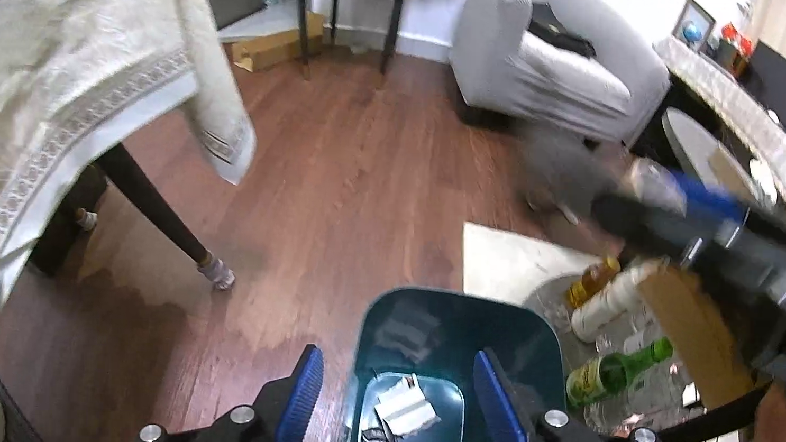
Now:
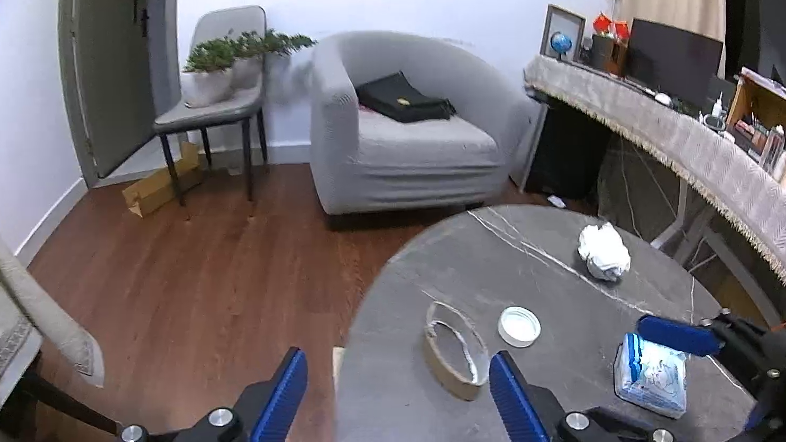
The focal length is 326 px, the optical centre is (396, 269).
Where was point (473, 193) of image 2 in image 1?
[597, 131]
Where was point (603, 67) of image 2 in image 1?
[726, 69]
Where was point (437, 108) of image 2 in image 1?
[581, 45]
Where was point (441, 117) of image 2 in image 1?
[583, 55]
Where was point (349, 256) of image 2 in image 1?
[481, 148]
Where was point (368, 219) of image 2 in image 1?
[497, 123]
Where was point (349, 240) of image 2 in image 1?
[480, 135]
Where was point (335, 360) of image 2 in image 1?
[465, 234]
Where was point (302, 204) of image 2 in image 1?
[432, 93]
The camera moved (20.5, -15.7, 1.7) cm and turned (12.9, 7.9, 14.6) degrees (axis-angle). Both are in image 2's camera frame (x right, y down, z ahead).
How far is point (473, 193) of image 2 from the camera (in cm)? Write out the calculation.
Match in image 1: (597, 131)
Lens distortion: too large to triangulate
Depth by eye ≈ 111.3 cm
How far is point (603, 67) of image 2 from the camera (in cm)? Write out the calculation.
Match in image 1: (726, 69)
Lens distortion: too large to triangulate
Depth by eye ≈ 114.8 cm
